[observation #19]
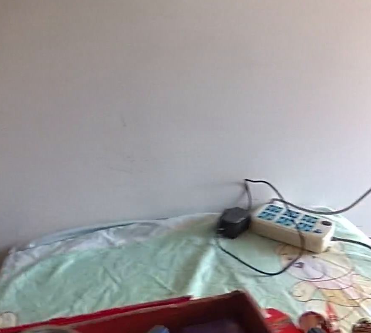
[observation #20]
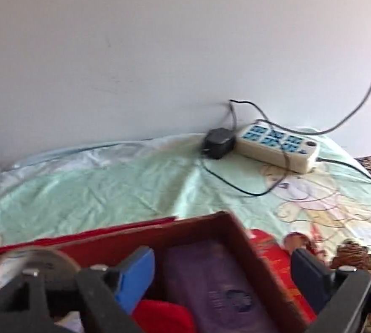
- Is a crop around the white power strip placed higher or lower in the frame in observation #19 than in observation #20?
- Lower
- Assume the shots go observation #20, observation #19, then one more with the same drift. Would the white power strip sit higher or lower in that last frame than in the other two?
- Lower
